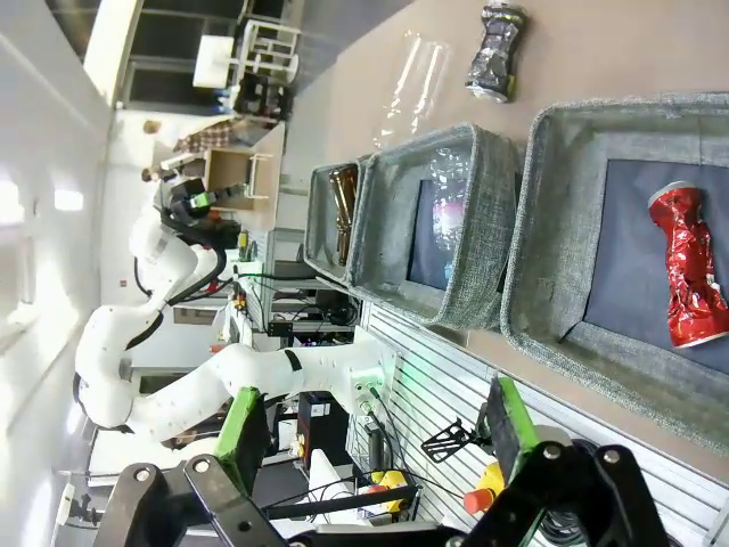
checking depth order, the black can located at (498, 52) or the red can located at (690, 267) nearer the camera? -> The red can
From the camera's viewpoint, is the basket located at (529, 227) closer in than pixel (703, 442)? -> No
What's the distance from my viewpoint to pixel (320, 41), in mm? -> 3544 mm
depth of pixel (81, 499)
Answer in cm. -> 46.8 cm
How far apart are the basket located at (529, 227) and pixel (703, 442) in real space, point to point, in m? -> 0.237 m
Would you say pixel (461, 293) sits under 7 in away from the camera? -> No
